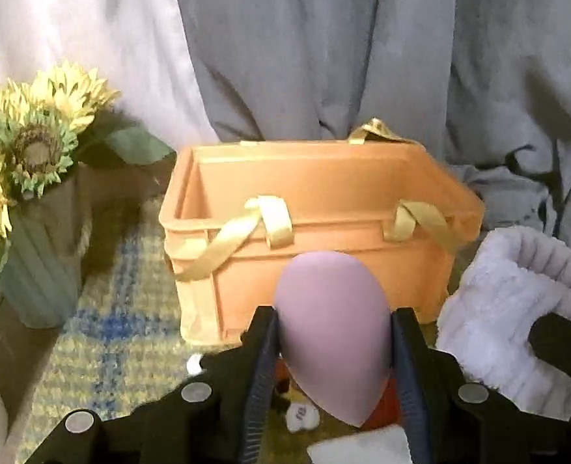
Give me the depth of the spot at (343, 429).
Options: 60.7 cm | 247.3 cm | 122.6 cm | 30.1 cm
30.1 cm
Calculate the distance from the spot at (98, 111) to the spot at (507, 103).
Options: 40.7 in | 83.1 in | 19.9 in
19.9 in
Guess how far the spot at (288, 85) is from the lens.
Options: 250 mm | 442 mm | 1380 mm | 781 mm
442 mm
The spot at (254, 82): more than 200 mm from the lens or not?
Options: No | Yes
Yes
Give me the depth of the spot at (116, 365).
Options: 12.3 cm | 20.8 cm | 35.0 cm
35.0 cm
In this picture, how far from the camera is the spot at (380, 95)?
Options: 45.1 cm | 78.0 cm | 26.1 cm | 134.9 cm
45.1 cm
